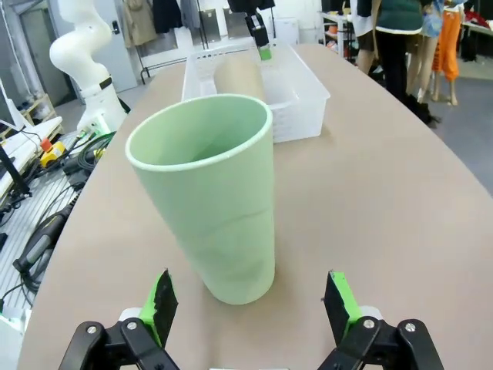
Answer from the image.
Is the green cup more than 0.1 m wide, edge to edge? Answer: no
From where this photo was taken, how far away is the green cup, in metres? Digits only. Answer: 0.134
